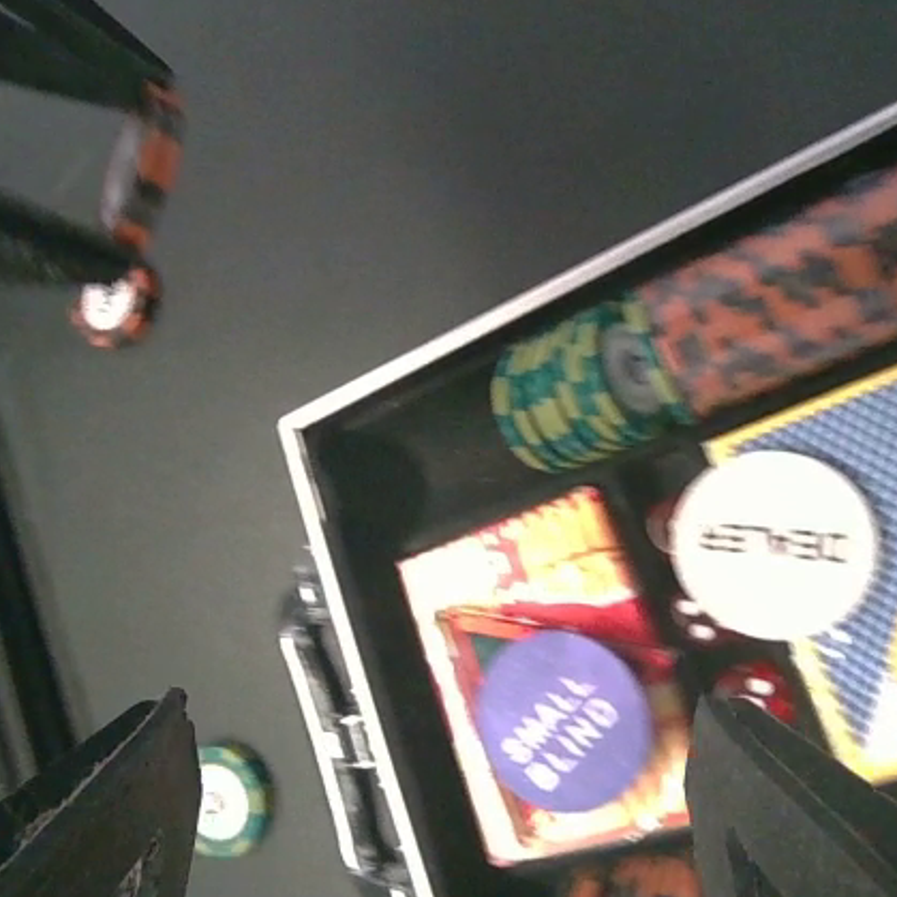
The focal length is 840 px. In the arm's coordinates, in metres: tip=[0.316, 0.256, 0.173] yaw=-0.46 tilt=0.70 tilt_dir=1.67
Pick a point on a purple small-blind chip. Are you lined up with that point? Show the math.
Purple small-blind chip: at (572, 718)
Spot straight below the gripper: (655, 637)
Offset right in the picture ~ -0.019 m
Offset up in the picture ~ -0.020 m
Picture right, in the arm's axes = (cos(yaw), sin(yaw)) = (cos(-0.46), sin(-0.46)) = (0.896, -0.444)
Picture up, in the arm's axes = (-sin(yaw), cos(yaw)) = (0.444, 0.896)
Move = offset right * picture right + offset up * picture up = -0.019 * (0.896, -0.444) + (-0.020) * (0.444, 0.896) = (-0.026, -0.009) m
New position = tip + move = (0.316, 0.256) + (-0.026, -0.009) = (0.290, 0.247) m
Length of the move = sqrt((-0.026)**2 + (-0.009)**2) = 0.028 m
Lined up (within 0.02 m)? 0.028 >= 0.02, so no
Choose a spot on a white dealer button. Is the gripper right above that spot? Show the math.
White dealer button: at (776, 542)
Spot straight below the gripper: (655, 637)
Offset right in the picture ~ 0.031 m
Offset up in the picture ~ 0.025 m
Picture right, in the arm's axes = (cos(yaw), sin(yaw)) = (cos(-0.46), sin(-0.46)) = (0.896, -0.444)
Picture up, in the arm's axes = (-sin(yaw), cos(yaw)) = (0.444, 0.896)
Move = offset right * picture right + offset up * picture up = 0.031 * (0.896, -0.444) + 0.025 * (0.444, 0.896) = (0.039, 0.009) m
New position = tip + move = (0.316, 0.256) + (0.039, 0.009) = (0.355, 0.265) m
Length of the move = sqrt(0.039**2 + 0.009**2) = 0.040 m
Lined up (within 0.02 m)? 0.040 >= 0.02, so no
